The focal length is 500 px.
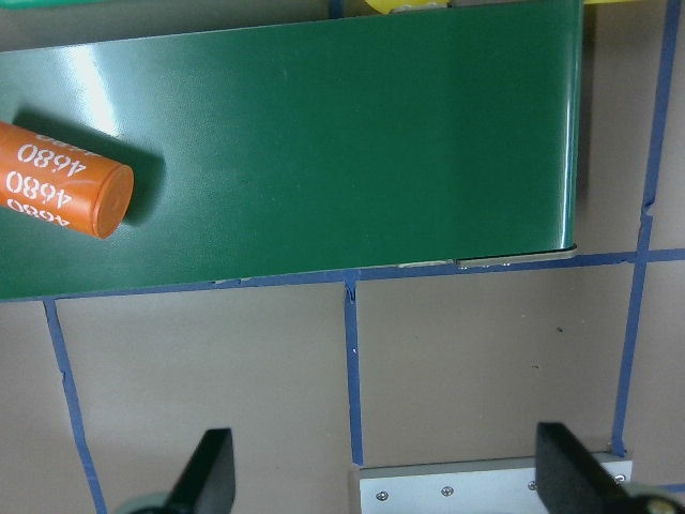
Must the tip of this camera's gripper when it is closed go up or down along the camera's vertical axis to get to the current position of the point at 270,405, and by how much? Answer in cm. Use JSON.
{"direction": "down", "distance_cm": 7.3}

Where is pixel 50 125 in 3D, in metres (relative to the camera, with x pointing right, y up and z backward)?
(-0.178, 0.080, -0.301)

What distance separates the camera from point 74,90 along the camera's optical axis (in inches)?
11.59

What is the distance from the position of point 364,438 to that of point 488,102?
0.31 metres

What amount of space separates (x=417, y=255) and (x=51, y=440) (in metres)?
0.37

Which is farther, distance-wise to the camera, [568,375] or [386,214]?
[568,375]

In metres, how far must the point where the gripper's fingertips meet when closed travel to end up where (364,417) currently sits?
0.30

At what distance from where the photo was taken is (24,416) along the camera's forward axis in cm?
43.8

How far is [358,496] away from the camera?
471 mm

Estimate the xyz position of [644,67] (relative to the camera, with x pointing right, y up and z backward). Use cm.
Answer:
(21.8, 13.7, -36.0)

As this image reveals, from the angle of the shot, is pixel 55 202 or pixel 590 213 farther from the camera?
pixel 590 213

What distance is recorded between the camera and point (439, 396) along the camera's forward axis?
44.1cm

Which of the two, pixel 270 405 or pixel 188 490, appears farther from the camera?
pixel 270 405

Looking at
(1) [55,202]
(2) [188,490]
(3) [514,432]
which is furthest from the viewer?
(3) [514,432]

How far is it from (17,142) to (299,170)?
0.521 ft

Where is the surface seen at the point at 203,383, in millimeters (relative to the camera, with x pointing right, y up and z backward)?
(-122, -110, -432)

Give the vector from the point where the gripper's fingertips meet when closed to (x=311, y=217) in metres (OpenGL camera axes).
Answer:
(-0.033, 0.083, -0.158)

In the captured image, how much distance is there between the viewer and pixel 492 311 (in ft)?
1.37

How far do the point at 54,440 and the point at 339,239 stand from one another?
1.107 ft

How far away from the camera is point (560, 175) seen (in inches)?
12.30

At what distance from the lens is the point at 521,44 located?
11.41 inches

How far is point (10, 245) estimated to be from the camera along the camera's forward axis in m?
0.32

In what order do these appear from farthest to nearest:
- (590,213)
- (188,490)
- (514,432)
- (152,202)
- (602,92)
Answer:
1. (514,432)
2. (590,213)
3. (602,92)
4. (152,202)
5. (188,490)

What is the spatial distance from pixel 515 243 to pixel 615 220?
127 millimetres

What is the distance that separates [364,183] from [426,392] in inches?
8.54

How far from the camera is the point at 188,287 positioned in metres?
0.41

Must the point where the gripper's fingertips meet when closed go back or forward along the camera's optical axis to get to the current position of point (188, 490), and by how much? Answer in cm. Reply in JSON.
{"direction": "back", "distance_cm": 4.8}
